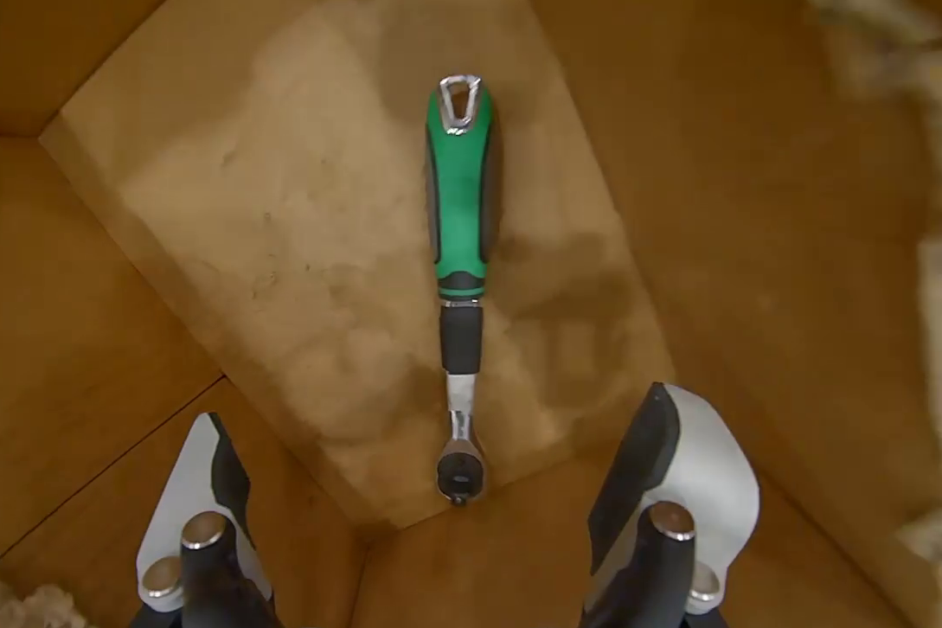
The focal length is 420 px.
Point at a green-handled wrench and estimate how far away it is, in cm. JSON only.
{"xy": [461, 134], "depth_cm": 15.6}
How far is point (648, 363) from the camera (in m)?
0.224
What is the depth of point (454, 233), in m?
0.175
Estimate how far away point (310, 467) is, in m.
0.254
